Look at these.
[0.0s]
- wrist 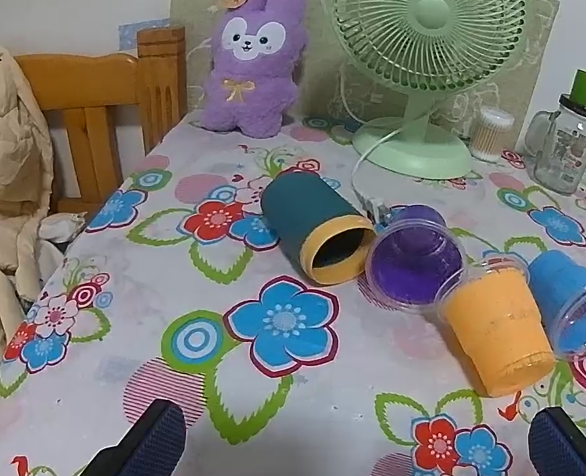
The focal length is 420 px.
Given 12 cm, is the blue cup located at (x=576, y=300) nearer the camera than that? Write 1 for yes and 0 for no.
0

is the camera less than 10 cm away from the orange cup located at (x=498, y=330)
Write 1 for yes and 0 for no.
0

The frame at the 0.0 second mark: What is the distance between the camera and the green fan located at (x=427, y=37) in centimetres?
37.5 cm

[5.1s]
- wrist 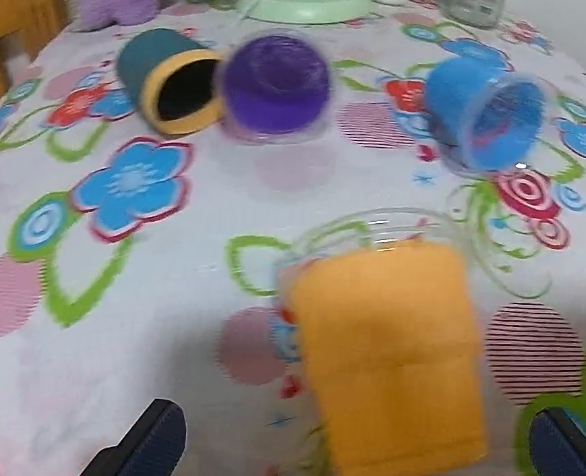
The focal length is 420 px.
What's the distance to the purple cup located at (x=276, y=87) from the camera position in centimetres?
30.3 cm

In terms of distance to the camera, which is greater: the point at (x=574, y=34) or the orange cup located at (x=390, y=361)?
the point at (x=574, y=34)

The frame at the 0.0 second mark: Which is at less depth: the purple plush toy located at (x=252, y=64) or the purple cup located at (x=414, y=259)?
the purple cup

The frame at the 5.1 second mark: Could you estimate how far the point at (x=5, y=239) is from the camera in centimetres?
22.7 cm

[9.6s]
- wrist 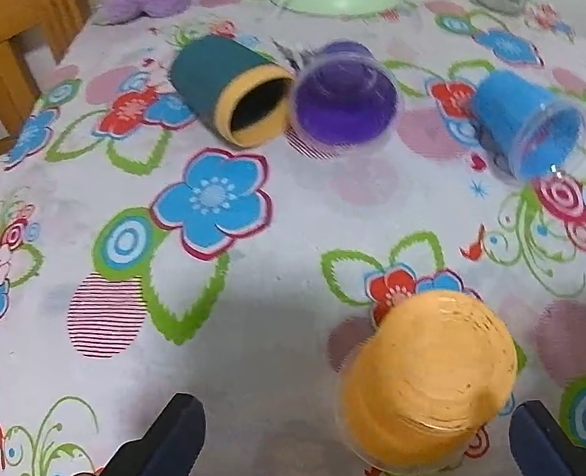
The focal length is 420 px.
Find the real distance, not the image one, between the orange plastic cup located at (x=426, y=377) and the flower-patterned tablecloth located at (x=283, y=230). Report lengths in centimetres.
15.3 cm

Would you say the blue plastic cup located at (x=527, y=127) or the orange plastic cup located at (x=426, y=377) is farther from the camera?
the blue plastic cup

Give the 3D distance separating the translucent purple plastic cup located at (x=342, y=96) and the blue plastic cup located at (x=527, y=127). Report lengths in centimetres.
15.4 cm

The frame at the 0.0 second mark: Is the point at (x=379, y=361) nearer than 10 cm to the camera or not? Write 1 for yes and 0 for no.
0

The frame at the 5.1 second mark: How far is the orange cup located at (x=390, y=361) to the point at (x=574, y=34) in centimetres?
80.6 cm

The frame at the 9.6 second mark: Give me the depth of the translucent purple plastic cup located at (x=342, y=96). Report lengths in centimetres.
33.0 cm

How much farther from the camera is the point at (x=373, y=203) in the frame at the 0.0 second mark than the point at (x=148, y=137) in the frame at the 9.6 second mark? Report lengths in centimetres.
8.9 cm

